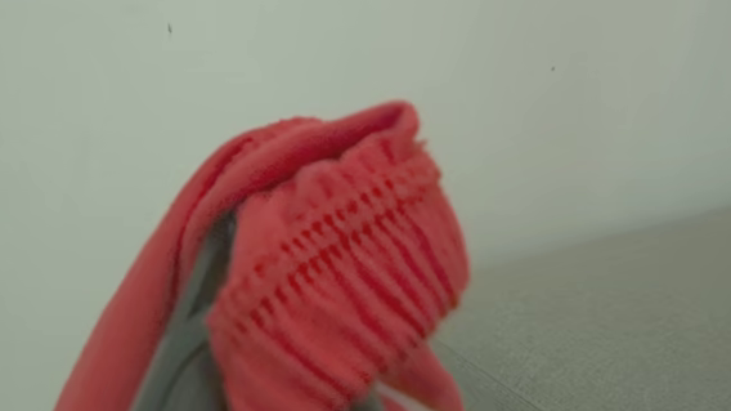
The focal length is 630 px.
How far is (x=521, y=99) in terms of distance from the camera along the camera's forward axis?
0.886 metres

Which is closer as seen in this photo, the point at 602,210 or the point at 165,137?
the point at 165,137

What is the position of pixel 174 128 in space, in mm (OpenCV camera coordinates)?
(-188, -78, 599)

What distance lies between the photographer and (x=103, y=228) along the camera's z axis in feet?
1.911

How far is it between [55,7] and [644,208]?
100.5 cm

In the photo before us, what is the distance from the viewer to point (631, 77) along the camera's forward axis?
1014 mm

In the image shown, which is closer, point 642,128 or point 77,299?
point 77,299

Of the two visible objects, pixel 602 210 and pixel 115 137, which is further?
pixel 602 210

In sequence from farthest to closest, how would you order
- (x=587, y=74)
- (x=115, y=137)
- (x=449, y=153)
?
1. (x=587, y=74)
2. (x=449, y=153)
3. (x=115, y=137)

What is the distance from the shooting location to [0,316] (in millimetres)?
544

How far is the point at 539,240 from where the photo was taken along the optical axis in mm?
1004

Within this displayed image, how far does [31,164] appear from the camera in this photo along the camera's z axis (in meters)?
0.524

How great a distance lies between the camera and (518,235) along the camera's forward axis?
3.182 ft

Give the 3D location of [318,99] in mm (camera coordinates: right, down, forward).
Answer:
(-51, -118, 690)

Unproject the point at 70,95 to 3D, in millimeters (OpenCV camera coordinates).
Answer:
(-266, -101, 528)

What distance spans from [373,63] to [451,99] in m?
0.133

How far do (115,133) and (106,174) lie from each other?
41 mm

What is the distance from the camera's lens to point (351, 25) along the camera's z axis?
68.9 centimetres

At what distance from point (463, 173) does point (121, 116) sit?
47.1 centimetres

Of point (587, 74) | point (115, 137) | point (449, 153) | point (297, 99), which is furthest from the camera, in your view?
point (587, 74)

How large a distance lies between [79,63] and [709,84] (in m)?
1.050

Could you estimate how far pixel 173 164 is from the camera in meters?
0.608

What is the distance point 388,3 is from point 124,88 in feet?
1.033
